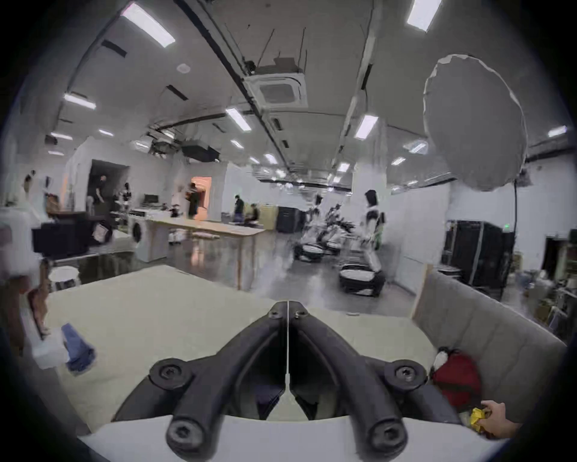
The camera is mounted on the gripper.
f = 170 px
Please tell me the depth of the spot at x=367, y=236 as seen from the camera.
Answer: It's 2.14 metres away.
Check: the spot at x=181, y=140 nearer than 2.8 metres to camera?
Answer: no
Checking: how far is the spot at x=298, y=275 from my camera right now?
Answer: 2.90 metres.
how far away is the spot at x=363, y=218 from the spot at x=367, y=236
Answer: I'd say 0.33 metres.
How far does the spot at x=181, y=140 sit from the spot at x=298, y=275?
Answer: Close to 7.48 metres.
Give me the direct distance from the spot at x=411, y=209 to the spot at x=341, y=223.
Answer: They're about 1.53 metres apart.
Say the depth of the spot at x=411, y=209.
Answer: 2.52 metres, roughly.
